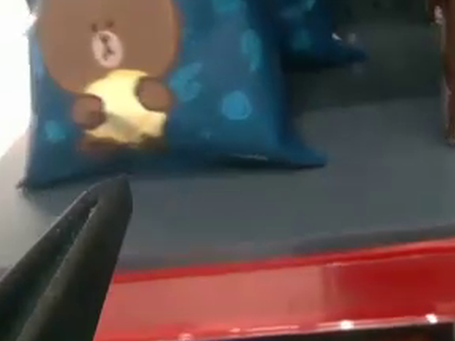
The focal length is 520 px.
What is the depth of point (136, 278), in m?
0.301
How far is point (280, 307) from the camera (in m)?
0.293
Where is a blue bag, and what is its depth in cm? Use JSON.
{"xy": [158, 79], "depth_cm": 30.2}
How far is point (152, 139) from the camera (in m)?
0.324
